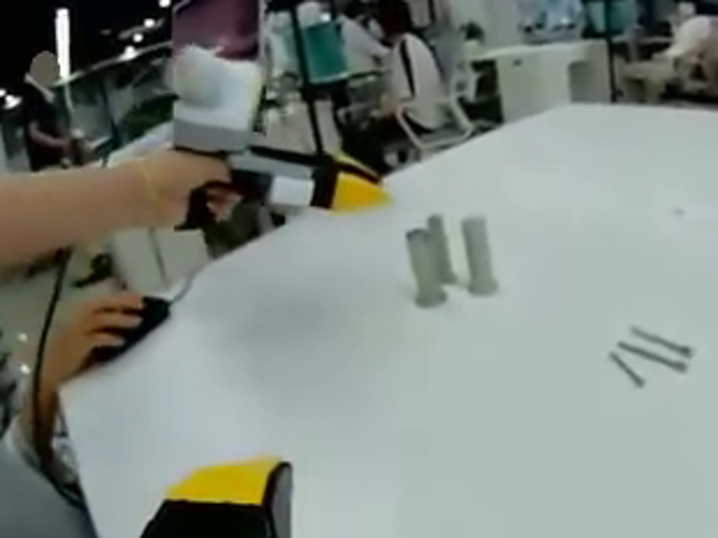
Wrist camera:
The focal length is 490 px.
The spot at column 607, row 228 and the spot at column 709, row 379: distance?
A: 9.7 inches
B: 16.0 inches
A
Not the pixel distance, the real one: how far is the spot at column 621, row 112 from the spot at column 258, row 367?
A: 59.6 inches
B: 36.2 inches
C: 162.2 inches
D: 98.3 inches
B
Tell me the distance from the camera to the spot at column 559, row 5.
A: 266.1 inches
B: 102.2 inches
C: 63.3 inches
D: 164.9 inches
D
